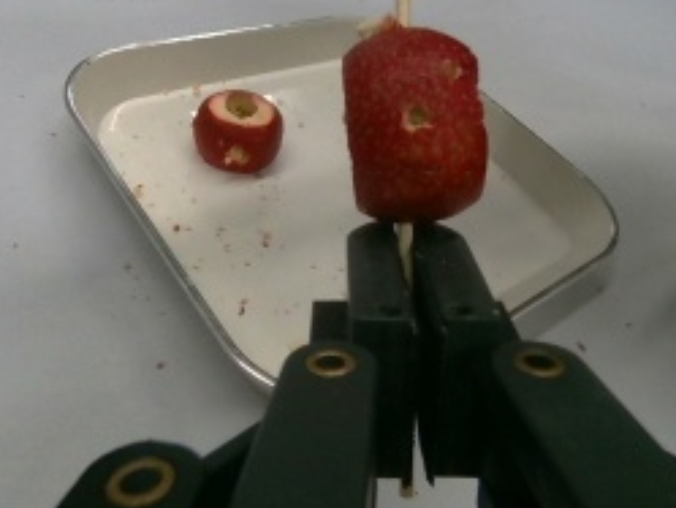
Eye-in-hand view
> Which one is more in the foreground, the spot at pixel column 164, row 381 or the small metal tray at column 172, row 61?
the spot at pixel column 164, row 381
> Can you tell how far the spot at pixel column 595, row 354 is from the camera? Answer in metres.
0.185 metres
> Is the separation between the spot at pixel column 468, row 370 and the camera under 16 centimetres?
yes
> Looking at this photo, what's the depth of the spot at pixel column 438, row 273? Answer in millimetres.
82 millimetres
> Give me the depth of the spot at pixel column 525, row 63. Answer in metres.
0.311 metres
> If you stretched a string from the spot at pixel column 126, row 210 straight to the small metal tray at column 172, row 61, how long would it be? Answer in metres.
0.067 metres
